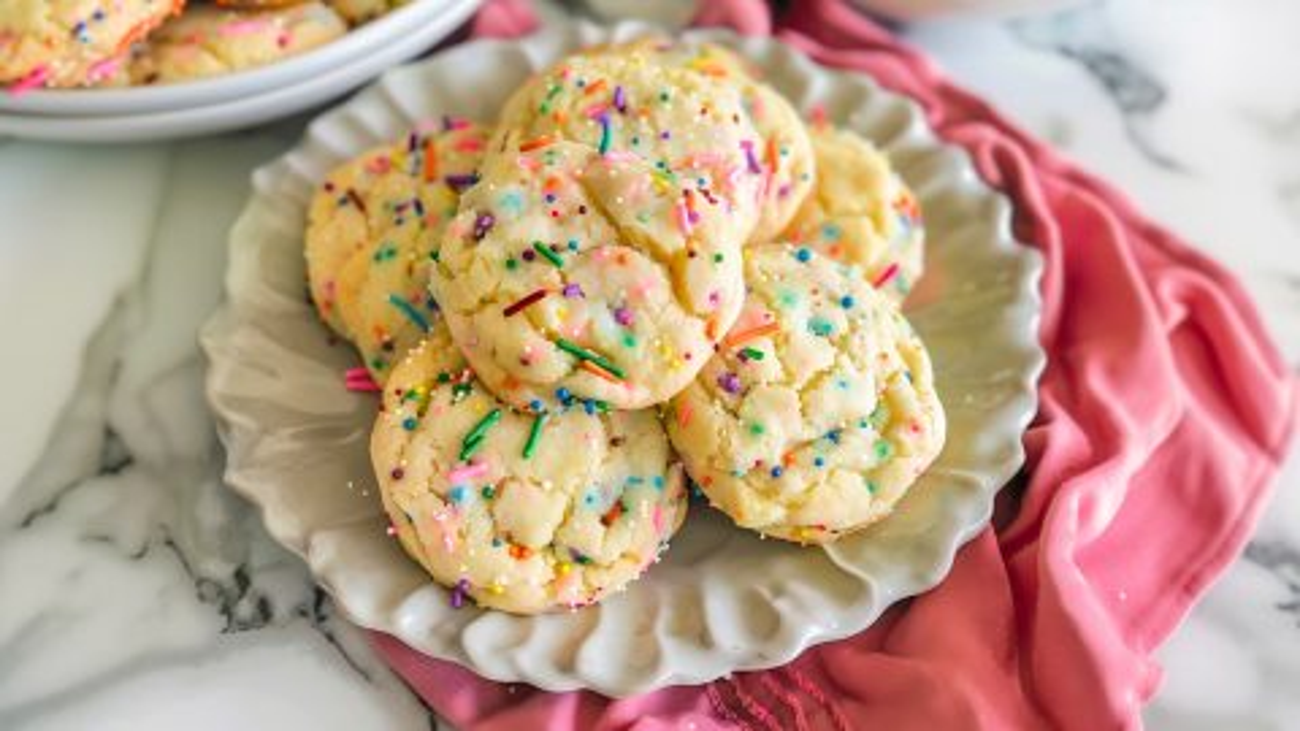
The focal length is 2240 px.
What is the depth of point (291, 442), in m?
0.558
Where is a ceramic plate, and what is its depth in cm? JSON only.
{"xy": [708, 553], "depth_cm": 55.2}
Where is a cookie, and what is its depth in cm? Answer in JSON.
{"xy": [586, 277], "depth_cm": 52.6}
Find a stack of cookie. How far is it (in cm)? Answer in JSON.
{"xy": [626, 323], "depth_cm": 52.2}
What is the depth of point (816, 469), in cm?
53.1
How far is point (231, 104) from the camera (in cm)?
59.8
